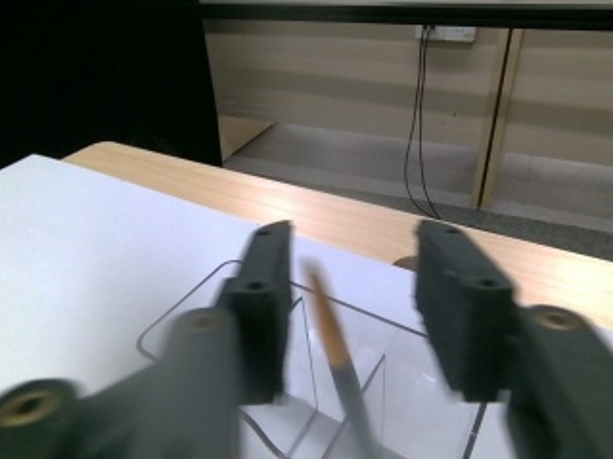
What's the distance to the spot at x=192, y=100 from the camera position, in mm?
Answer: around 1391 mm
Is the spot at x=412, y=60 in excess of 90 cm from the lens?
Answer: yes
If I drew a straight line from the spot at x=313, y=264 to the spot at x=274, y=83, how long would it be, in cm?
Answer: around 145.9 cm
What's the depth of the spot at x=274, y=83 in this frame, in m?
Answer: around 1.664 m
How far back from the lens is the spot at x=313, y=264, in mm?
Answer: around 348 mm
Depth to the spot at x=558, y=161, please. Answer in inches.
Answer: around 52.0 in
